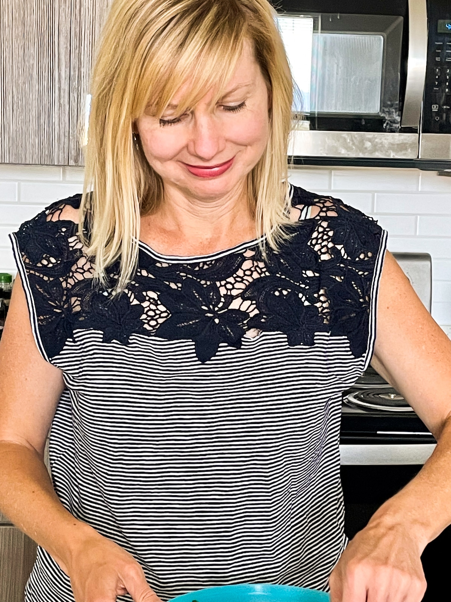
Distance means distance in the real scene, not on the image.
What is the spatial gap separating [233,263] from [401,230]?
136cm

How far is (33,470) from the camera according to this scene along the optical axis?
3.49 ft

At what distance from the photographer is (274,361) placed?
1126 millimetres

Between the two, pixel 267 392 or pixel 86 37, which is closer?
pixel 267 392

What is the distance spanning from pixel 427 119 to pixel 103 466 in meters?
1.26

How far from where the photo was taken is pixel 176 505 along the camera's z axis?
110cm

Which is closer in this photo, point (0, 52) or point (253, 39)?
point (253, 39)

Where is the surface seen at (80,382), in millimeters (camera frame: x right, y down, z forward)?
(-211, 119, 1124)

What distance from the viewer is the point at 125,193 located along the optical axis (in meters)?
1.19

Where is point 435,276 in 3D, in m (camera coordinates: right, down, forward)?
(0.66, -0.08, 2.44)

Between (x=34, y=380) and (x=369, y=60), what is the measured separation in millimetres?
1206

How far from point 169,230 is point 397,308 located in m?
0.37

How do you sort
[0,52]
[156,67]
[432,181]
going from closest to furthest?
[156,67] < [0,52] < [432,181]

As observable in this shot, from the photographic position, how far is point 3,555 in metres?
1.91

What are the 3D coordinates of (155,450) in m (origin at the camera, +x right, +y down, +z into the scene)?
(-0.10, 0.21, 1.10)

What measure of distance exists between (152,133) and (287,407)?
0.44 metres

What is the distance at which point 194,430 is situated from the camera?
1102mm

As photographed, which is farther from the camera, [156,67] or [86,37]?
[86,37]

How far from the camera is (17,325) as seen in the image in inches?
45.6

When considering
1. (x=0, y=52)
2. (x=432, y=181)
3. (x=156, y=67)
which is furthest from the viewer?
(x=432, y=181)

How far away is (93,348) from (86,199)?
0.25 metres

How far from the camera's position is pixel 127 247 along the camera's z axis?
1.17 meters

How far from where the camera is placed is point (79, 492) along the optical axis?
115 centimetres
